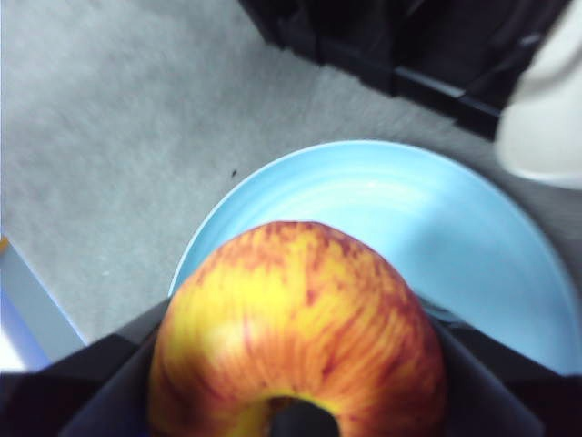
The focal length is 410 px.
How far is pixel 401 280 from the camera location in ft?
0.30

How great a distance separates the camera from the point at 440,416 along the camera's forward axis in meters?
0.08

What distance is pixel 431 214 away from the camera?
0.691ft

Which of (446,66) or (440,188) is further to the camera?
(446,66)

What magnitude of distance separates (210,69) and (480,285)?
0.23m

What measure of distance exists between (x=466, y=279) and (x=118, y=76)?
29.8cm

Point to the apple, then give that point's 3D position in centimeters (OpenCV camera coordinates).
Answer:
(296, 328), at (0.0, 2.0, 7.5)

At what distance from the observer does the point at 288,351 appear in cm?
7.5

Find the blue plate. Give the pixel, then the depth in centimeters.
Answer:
(437,228), 20.9 centimeters

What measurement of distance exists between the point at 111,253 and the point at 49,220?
0.238ft

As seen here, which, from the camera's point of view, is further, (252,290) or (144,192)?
(144,192)

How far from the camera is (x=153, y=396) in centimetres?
8.5

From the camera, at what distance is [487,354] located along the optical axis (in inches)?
3.58

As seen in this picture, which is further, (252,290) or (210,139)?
(210,139)

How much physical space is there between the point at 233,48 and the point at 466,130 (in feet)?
0.56

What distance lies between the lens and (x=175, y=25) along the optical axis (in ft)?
1.06

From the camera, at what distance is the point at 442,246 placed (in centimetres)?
20.8

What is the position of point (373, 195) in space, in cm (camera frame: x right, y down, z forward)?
(4.1, -1.2, 22.5)

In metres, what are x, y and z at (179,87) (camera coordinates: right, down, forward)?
(-0.088, -0.096, 0.304)
